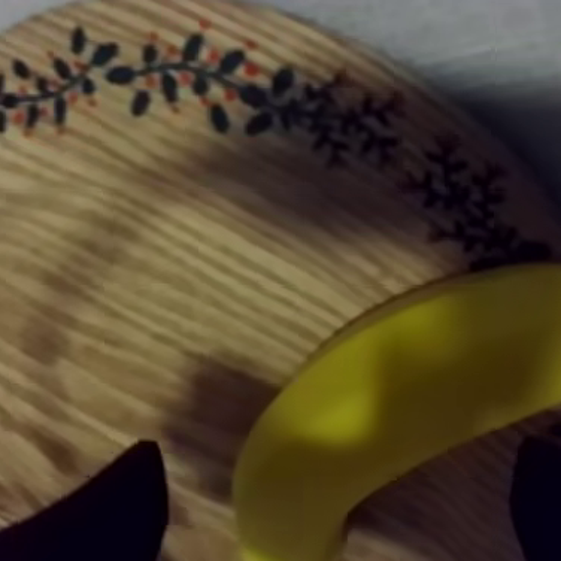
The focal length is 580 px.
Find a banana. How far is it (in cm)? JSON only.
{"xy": [454, 373], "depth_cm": 12.5}
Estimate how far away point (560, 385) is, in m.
0.120
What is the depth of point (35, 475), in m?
0.220
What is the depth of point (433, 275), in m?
0.147
